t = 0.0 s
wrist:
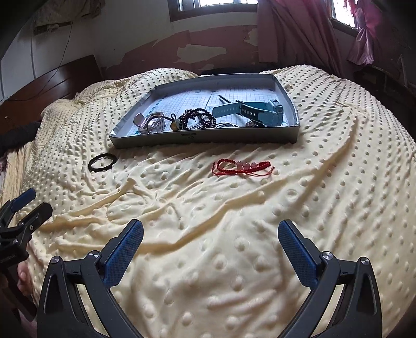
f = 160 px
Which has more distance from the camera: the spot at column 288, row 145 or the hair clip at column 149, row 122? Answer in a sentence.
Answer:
The hair clip at column 149, row 122 sits farther back.
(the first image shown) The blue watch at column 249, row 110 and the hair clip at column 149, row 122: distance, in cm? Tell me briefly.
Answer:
Somewhere around 17.8 cm.
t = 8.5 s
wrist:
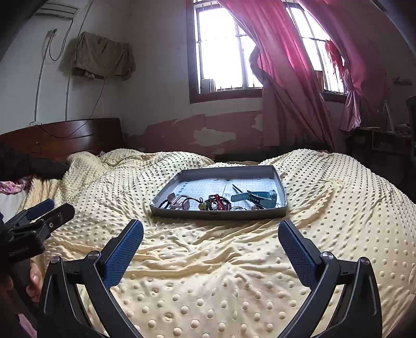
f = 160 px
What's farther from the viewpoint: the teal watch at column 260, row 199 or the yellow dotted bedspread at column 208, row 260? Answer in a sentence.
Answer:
I think the teal watch.
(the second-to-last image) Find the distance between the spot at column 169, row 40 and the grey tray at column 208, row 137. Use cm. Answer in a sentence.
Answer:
The distance is about 123.7 cm.
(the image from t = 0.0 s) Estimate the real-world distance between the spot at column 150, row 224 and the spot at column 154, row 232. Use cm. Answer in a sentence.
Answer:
They're about 1.0 cm apart.
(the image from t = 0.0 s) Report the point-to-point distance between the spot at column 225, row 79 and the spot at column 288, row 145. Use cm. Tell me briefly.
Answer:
About 28.0 cm.
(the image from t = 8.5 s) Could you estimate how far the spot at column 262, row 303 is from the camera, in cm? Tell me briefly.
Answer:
Somewhere near 13.9 cm.
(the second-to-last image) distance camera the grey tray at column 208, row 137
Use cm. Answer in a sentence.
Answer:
It's 22.9 cm away.
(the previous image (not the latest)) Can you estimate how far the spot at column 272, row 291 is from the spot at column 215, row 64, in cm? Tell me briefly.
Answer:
Around 128.7 cm.
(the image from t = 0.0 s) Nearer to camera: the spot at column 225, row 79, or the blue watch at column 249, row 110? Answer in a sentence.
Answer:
It looks like the blue watch at column 249, row 110 is nearer.
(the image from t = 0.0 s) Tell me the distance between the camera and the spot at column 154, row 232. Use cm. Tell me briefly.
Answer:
Roughly 13.6 cm.
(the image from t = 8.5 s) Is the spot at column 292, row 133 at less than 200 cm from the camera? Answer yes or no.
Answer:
yes
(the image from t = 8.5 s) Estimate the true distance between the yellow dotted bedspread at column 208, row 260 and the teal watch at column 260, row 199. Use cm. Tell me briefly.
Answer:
18.9 cm
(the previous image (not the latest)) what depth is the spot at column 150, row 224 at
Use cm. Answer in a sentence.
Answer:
The camera is 14.3 cm from the spot at column 150, row 224.
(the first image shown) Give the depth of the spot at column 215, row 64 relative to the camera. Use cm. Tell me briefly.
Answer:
Depth: 99.2 cm.
